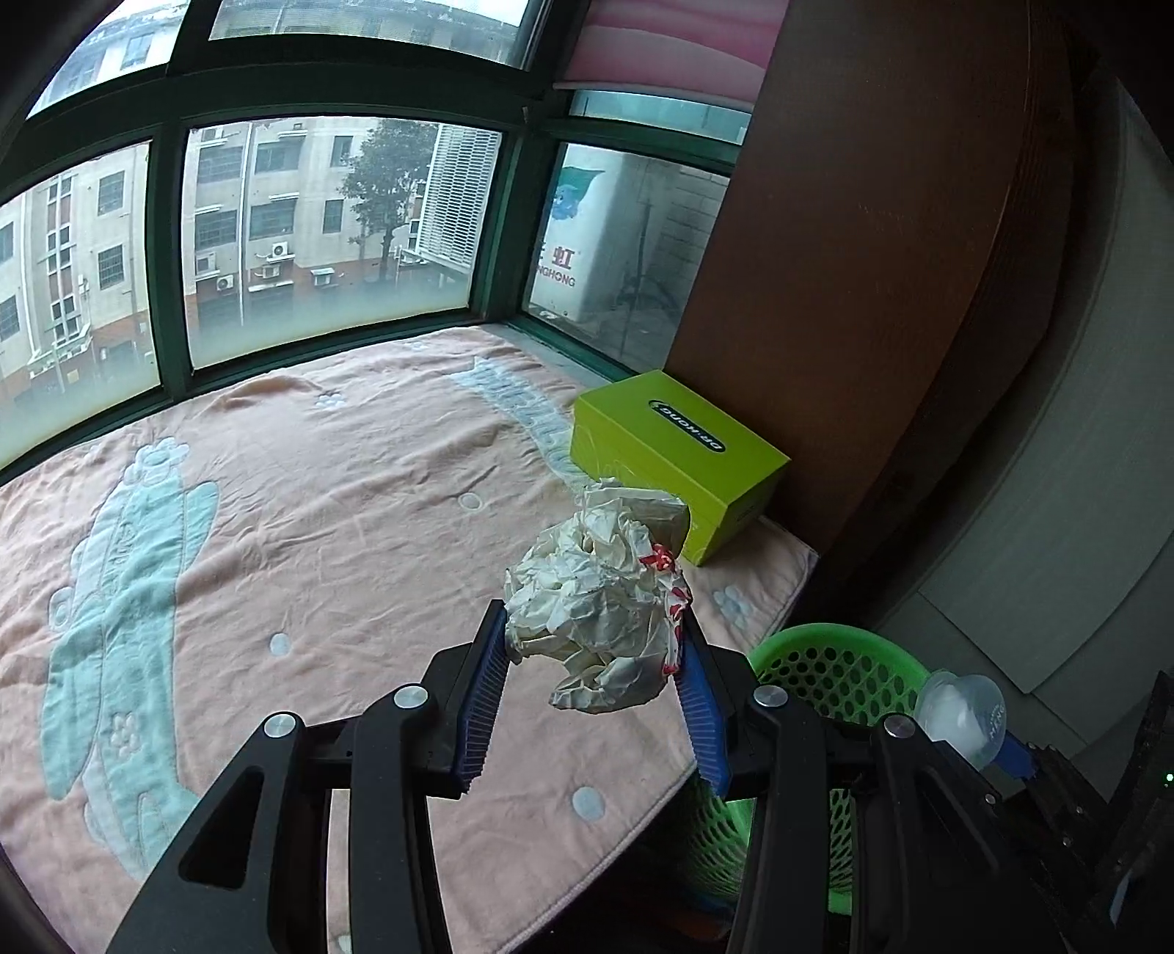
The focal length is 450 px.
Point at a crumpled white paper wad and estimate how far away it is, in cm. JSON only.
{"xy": [599, 595], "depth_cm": 9.8}
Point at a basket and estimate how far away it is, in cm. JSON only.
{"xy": [837, 668], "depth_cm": 37.5}
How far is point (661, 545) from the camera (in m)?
0.12
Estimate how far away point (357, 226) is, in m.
0.56
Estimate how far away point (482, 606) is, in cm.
35.5
